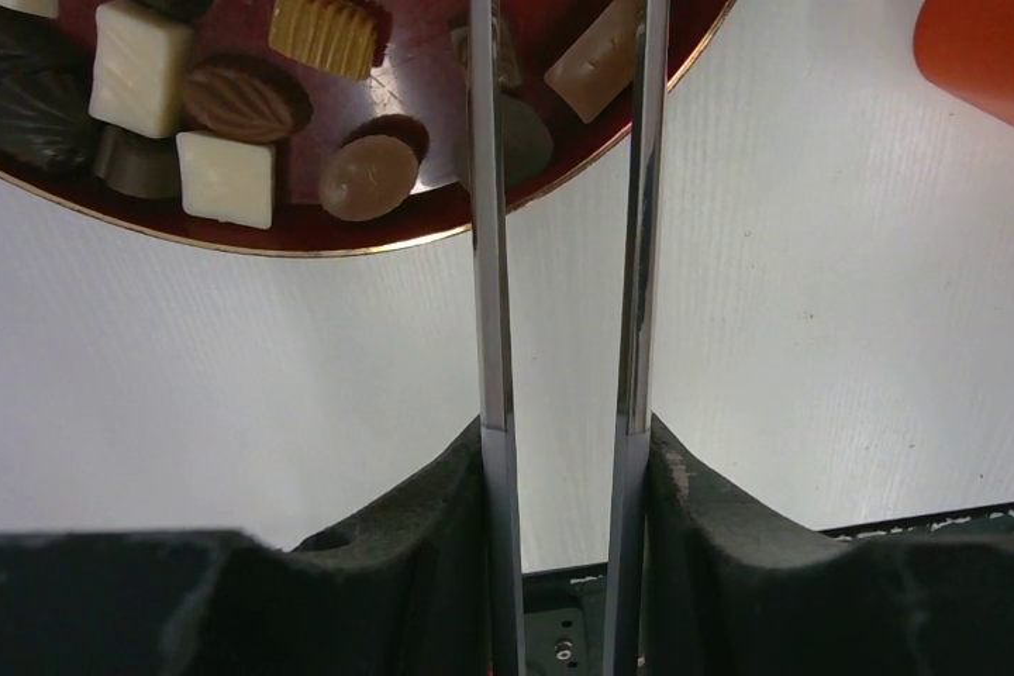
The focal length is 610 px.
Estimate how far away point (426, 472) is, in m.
0.10
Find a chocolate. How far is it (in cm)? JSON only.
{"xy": [33, 120], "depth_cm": 17.1}
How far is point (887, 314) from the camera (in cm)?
27.7
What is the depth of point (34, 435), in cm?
25.8
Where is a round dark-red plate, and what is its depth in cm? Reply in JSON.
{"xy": [414, 88], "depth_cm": 20.4}
